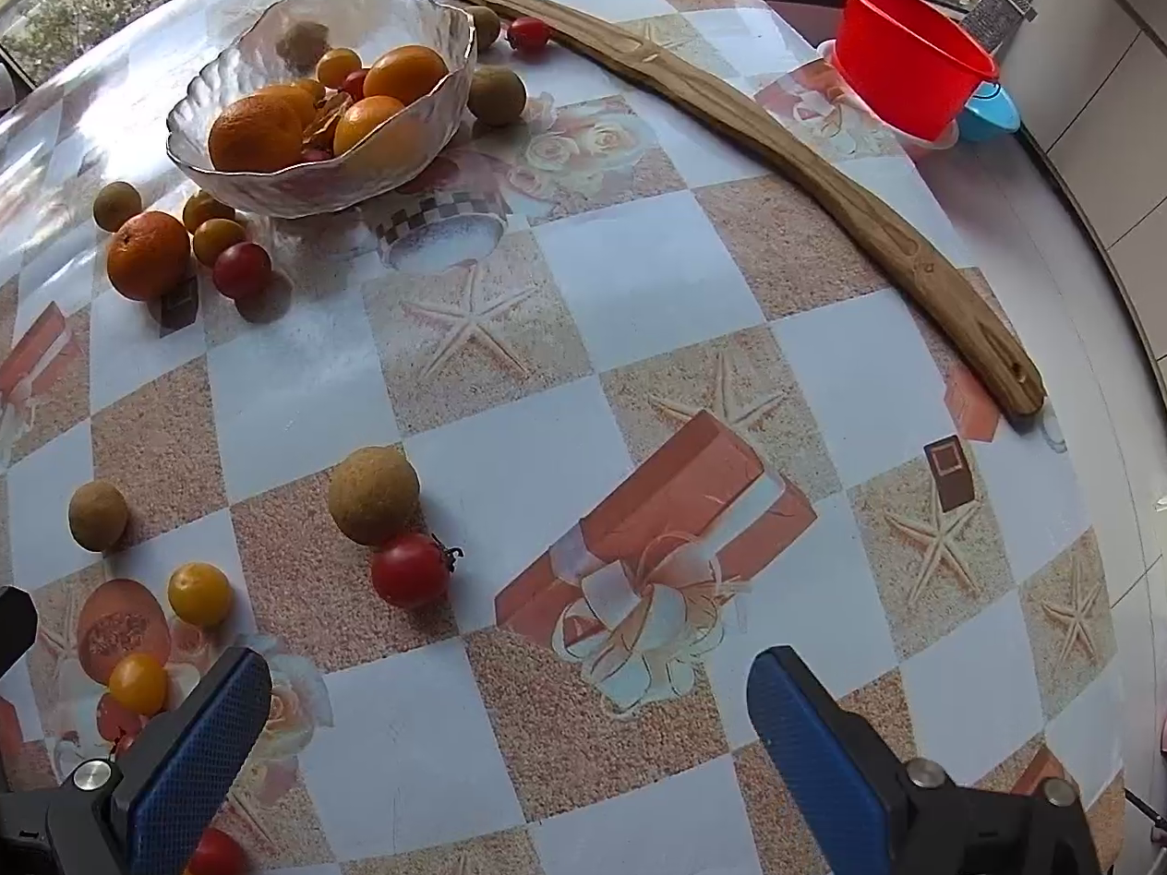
Grasp planning: width of the red tomato @ column 410, row 567?
Answer: Looks like 0.023 m.
What's the range from the camera to the long wooden stick @ column 651, row 66?
Answer: The camera is 0.194 m from the long wooden stick @ column 651, row 66.
What's the z-distance of the red tomato @ column 410, row 567 from the camera?
Answer: The camera is 0.153 m from the red tomato @ column 410, row 567.
